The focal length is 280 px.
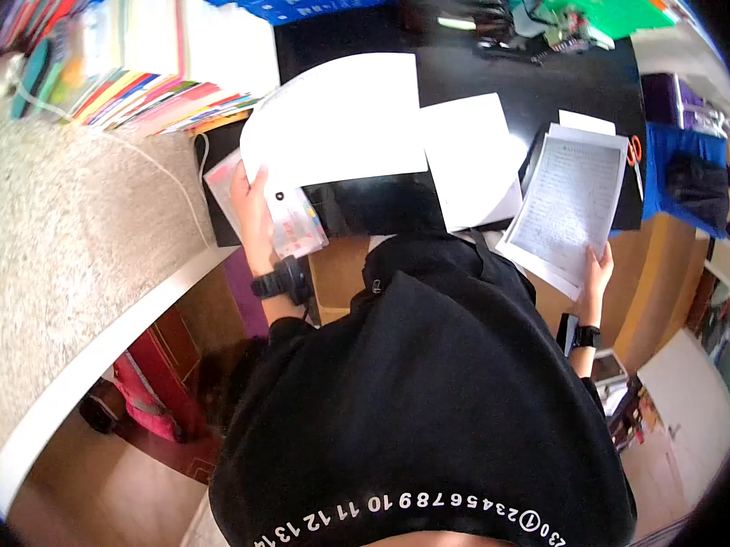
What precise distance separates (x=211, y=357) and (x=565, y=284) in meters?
2.00

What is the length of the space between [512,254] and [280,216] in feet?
1.79

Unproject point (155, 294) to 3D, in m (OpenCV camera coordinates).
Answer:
(-0.480, 0.053, 0.512)

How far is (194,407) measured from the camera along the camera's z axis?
183.9cm

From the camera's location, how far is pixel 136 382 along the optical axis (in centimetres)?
186.9

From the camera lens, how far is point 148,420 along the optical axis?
200.6cm

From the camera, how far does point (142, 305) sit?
1.553 feet

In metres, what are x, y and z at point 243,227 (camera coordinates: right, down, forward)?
(-0.179, -0.068, 0.383)

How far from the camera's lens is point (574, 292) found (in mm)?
426

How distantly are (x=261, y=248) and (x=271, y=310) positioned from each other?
96 mm

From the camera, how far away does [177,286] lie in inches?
23.18

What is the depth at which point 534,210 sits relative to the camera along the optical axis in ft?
1.68

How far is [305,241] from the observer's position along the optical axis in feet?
2.21

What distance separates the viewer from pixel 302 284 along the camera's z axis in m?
0.39

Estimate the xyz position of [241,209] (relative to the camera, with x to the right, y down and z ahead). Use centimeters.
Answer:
(-18.1, -9.4, 37.8)
